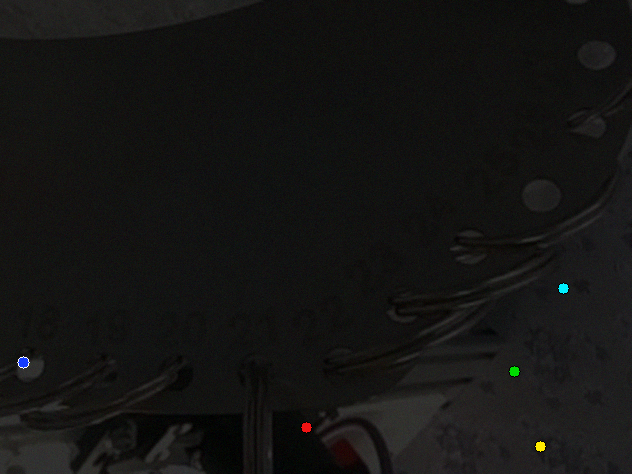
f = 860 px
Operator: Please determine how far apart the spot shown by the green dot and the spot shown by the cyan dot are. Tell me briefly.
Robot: Best guess: 3.1 inches.
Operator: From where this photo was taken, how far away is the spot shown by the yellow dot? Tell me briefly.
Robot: 27.8 inches from the camera.
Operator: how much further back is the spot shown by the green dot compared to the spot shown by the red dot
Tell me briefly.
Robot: About 10.3 inches.
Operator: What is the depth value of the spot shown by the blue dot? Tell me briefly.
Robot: 4.4 inches or so.
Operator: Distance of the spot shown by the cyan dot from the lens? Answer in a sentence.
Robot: It's 28.0 inches away.
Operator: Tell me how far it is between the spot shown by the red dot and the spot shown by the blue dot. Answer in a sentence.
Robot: They're about 14.3 inches apart.
